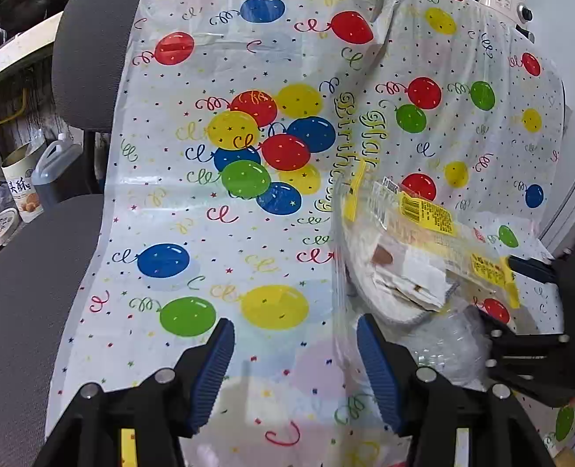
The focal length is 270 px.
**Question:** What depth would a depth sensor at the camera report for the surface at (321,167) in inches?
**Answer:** 12.0 inches

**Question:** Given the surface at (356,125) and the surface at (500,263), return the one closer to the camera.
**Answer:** the surface at (500,263)

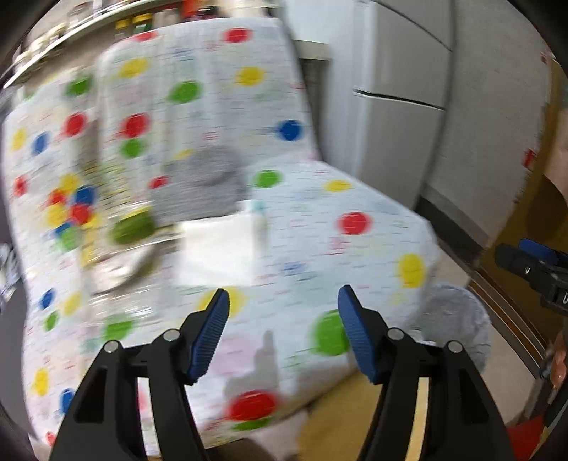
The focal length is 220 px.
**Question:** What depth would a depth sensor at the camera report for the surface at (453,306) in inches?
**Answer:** 16.5 inches

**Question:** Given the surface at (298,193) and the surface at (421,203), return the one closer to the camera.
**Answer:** the surface at (298,193)

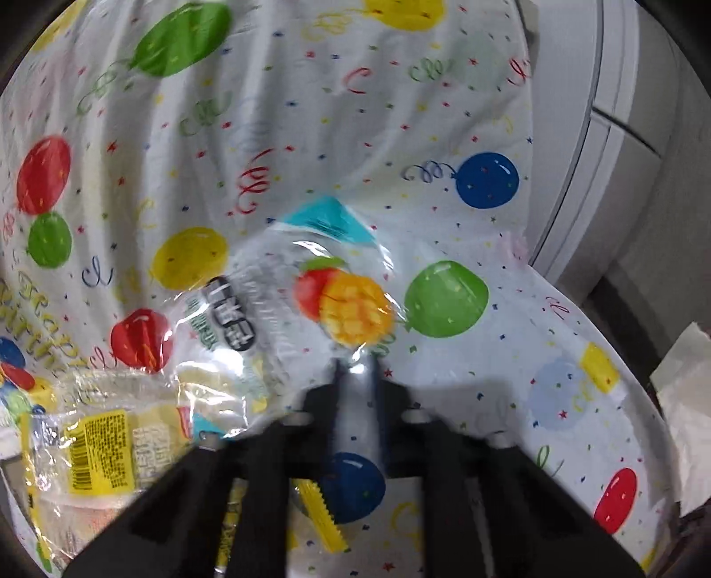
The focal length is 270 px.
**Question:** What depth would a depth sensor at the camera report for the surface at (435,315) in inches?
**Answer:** 6.5 inches

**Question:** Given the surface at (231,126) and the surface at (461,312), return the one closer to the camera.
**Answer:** the surface at (231,126)

